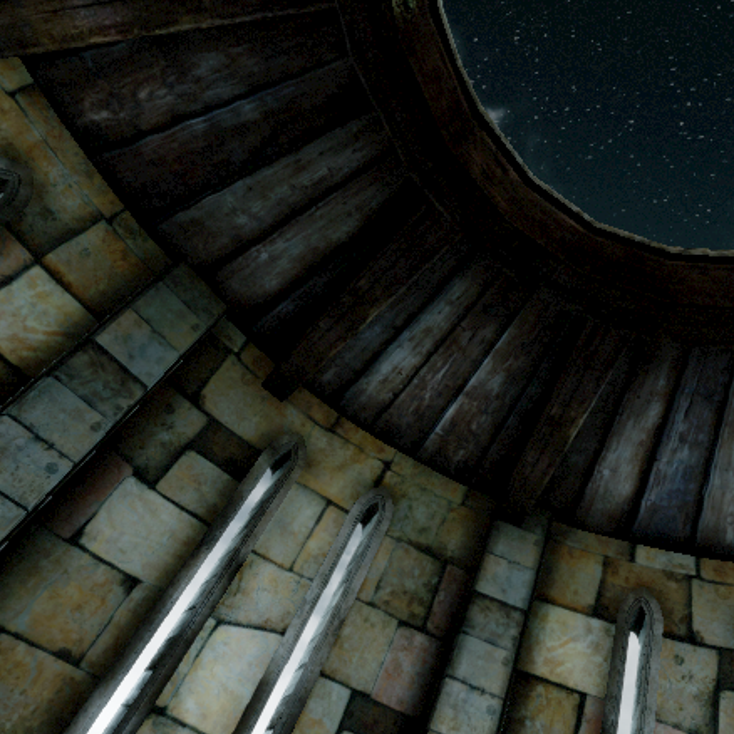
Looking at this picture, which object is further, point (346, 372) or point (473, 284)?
point (346, 372)

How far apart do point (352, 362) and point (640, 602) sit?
10.6 feet

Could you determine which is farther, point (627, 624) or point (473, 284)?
point (627, 624)

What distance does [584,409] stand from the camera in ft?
11.3

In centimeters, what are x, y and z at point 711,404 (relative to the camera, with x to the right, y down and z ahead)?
(229, 24, 330)

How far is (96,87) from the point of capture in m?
3.88

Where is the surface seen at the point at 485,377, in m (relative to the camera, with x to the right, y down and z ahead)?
(0.91, 0.09, 4.04)

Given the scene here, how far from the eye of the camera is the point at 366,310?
3.72 meters

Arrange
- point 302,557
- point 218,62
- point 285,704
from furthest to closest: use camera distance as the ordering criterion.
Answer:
point 302,557 > point 285,704 > point 218,62

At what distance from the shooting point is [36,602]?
343cm

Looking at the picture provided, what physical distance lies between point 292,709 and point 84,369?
2.76 meters

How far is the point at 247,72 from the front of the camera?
3322mm

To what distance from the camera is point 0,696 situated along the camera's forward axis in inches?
125

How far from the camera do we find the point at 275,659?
150 inches

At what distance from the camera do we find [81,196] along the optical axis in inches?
169

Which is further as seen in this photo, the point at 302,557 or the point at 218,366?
the point at 218,366

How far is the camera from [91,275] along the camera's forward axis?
4245 mm

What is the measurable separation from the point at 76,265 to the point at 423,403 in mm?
2724

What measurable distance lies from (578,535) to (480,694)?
178 cm

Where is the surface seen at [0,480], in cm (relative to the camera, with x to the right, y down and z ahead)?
(-215, 70, 343)

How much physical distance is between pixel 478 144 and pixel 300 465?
2940 mm

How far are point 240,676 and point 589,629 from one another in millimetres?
2787

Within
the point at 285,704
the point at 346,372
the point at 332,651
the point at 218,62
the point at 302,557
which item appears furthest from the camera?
the point at 346,372
